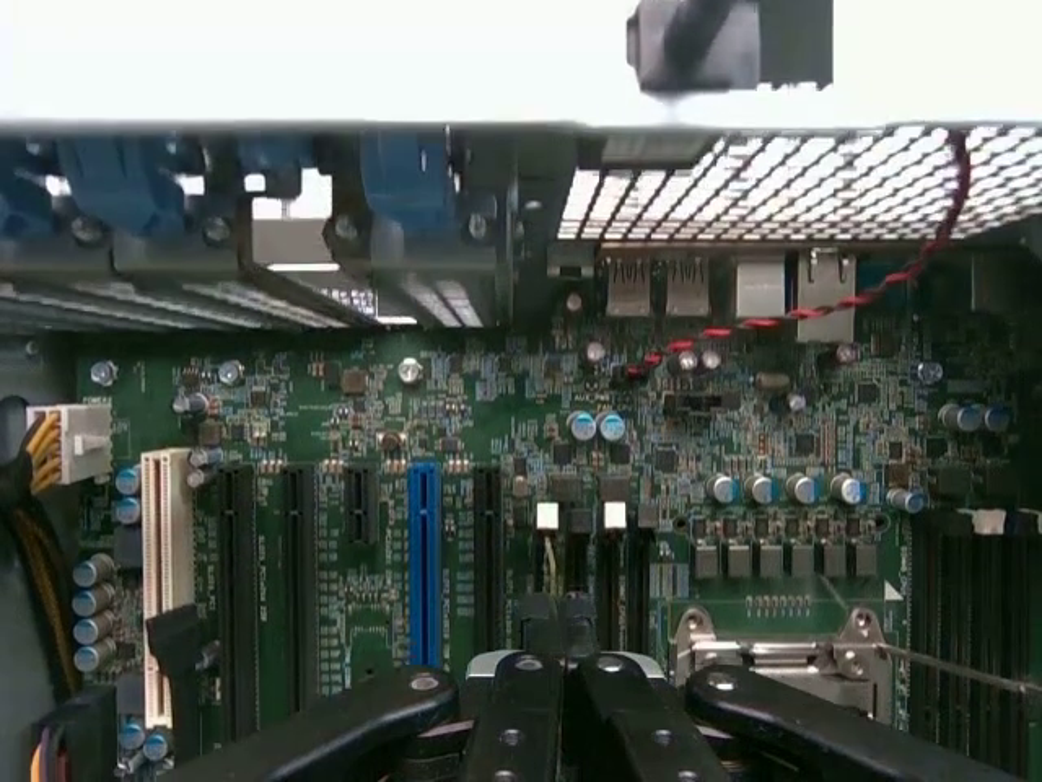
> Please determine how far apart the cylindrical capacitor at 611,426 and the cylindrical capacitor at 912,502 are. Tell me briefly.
Roughly 10.0 cm.
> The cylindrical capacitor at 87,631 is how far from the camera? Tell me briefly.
The camera is 20.2 cm from the cylindrical capacitor at 87,631.
